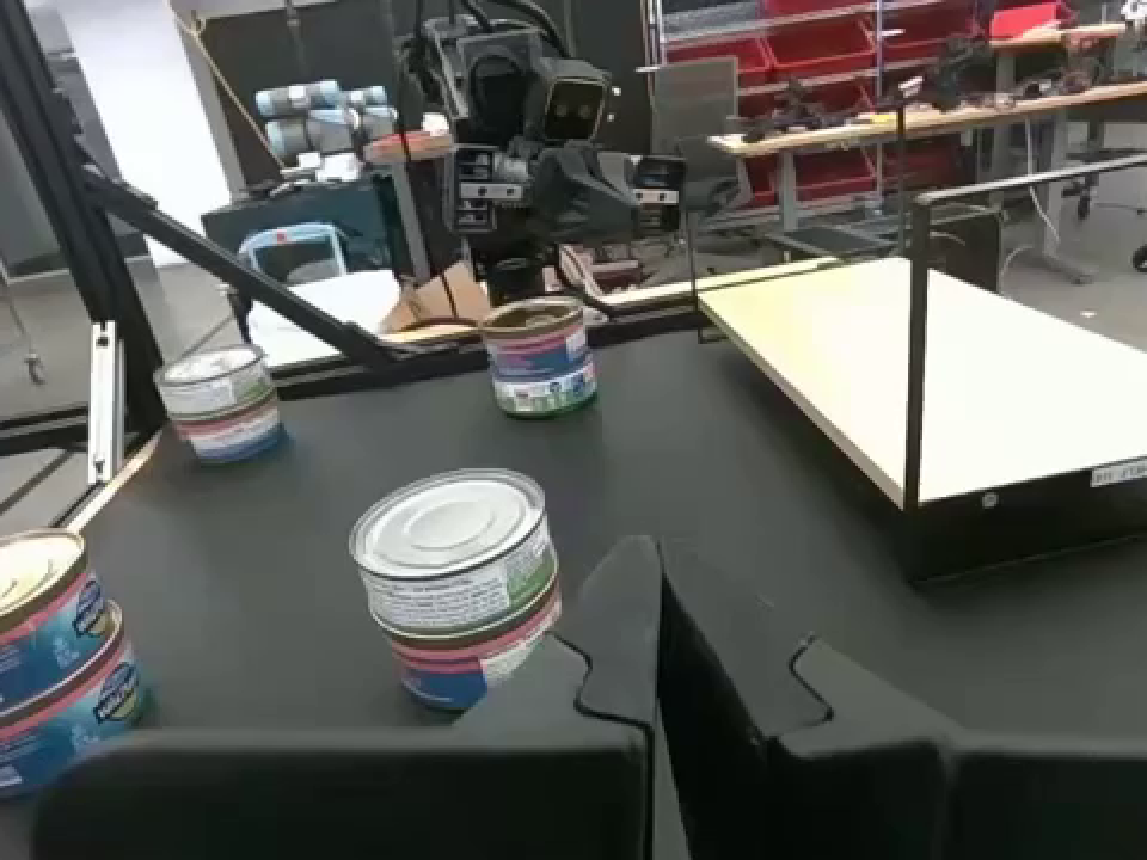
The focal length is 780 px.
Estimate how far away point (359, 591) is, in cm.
42.8
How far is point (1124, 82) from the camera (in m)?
2.86
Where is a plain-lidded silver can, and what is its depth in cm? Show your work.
Position in the image: (452, 550)
Endpoints: (364, 583), (545, 523)
Span in the image = sqrt((545 - 364)^2 + (583 - 523)^2) = 191 px
Physical span: about 7.7 cm
Distance = focal length * physical span / span in the image = 780 * 7.7 / 191 = 31.4 cm
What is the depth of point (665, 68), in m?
3.31
